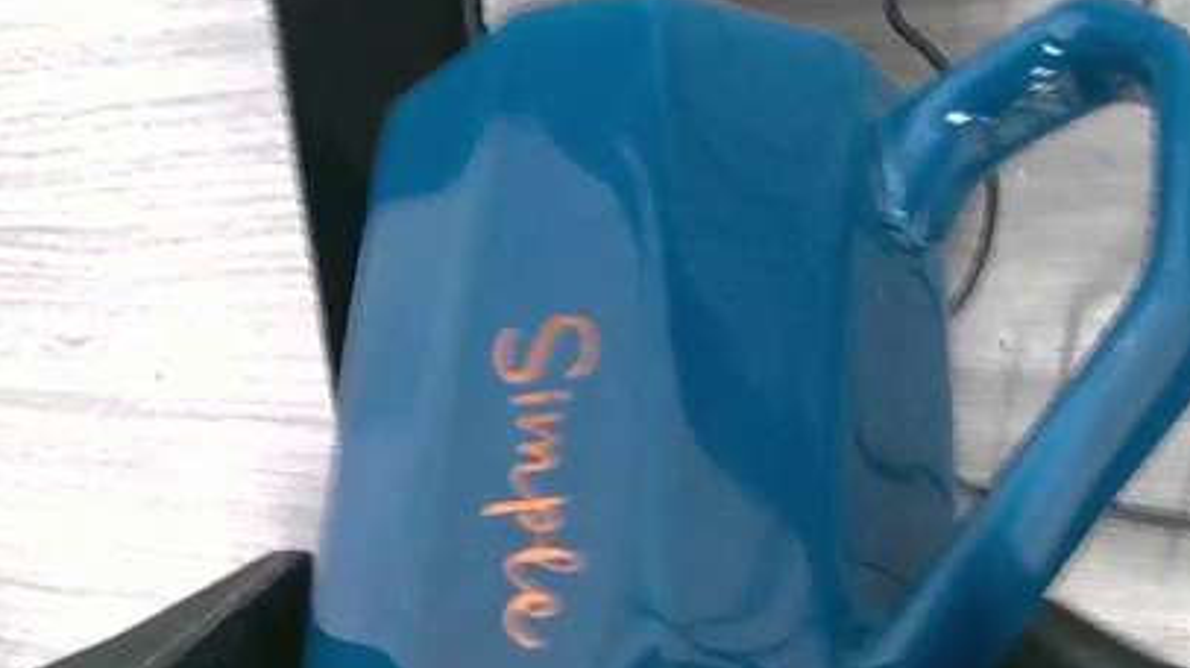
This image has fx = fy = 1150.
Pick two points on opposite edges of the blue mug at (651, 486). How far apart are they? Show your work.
Physical size: about 7.0 cm
Endpoints: (336, 465), (1096, 517)
Size in the image = sqrt((1096 - 336)^2 + (517 - 465)^2) = 762 px
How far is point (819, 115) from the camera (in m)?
0.11
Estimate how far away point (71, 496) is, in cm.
32.7
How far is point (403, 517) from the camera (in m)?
0.10
